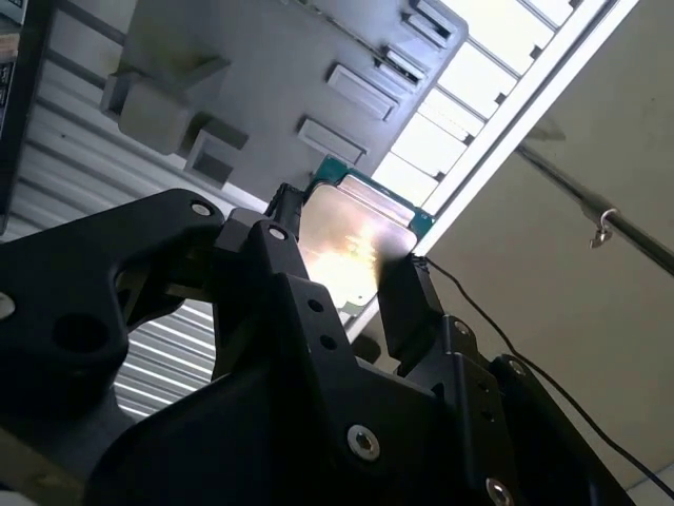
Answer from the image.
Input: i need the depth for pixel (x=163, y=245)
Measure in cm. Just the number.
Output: 8.9
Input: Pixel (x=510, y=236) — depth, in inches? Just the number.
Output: 52.6
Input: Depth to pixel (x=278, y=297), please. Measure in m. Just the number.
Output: 0.086
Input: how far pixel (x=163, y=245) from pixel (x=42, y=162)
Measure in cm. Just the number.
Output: 36.1
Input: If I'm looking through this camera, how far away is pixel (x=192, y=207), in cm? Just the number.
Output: 10.5
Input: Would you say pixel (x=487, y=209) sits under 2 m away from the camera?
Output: Yep
